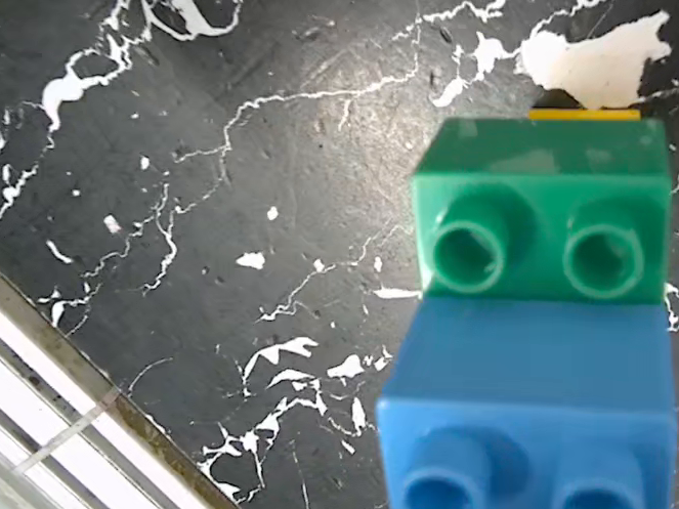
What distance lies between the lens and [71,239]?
0.901ft

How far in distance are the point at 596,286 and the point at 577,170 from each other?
0.042 ft

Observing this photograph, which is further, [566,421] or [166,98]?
[166,98]

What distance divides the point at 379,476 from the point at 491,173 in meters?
0.220

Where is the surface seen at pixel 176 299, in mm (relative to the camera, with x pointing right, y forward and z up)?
(-52, 272, -13)

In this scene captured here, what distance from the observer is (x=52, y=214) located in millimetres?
273

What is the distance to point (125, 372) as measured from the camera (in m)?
0.299

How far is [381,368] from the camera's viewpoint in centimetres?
25.5

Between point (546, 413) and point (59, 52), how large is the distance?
0.694 feet

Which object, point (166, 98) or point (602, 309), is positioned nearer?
point (602, 309)

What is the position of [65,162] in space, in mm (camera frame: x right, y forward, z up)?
(-85, 259, 30)

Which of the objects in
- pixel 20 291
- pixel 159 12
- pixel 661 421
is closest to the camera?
pixel 661 421

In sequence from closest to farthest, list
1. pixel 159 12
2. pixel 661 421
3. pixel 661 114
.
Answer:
pixel 661 421 < pixel 661 114 < pixel 159 12

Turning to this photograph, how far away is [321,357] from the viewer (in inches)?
10.31

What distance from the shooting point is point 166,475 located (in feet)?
1.056

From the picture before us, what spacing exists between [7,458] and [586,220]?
32.5 cm

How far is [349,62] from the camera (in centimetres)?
20.4

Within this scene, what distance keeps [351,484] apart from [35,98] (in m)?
0.169

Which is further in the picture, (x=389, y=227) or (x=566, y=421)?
(x=389, y=227)

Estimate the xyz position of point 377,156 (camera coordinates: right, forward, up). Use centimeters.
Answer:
(1.3, 21.5, 2.9)

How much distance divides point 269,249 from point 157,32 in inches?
2.82

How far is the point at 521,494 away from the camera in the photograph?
7.5 centimetres

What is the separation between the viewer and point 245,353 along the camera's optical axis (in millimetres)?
273
